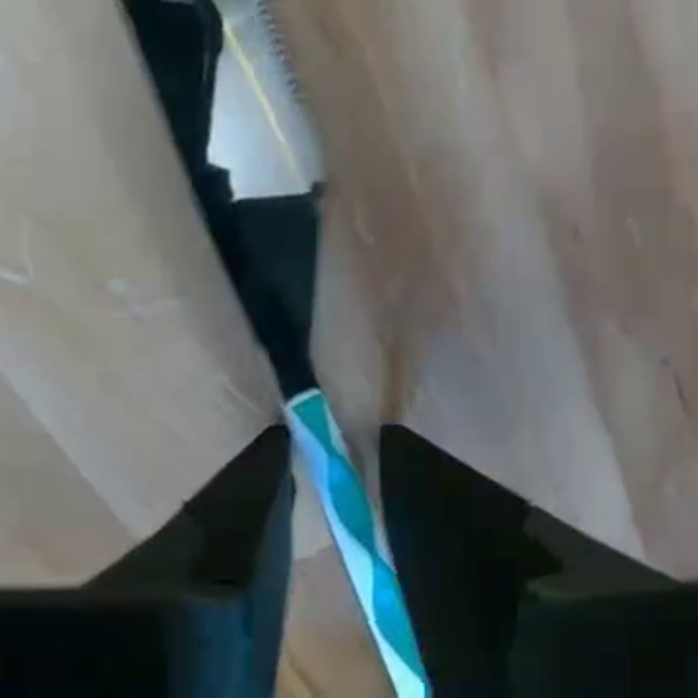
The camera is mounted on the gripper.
In this image, how far are the gripper's fingertips from the teal-striped handle at 313,425?
Answer: 0.8 cm
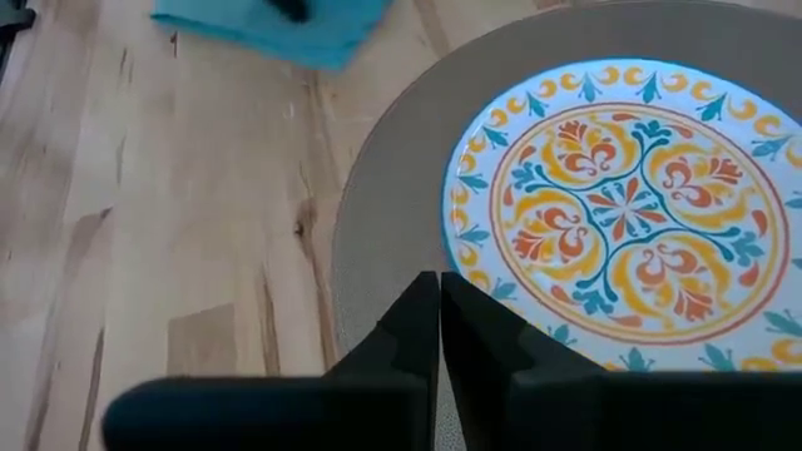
In this image, how far are the gripper's fingertips from the plate at 622,186?
Answer: 17.4 cm
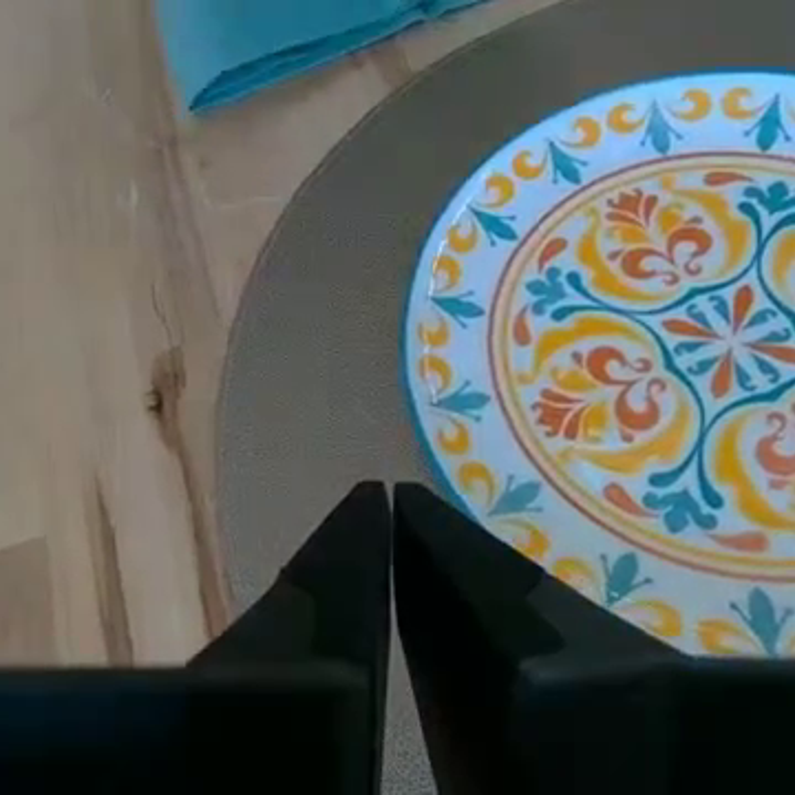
In this image, how far are the gripper's fingertips from the teal napkin at 241,43?
Answer: 29.6 cm
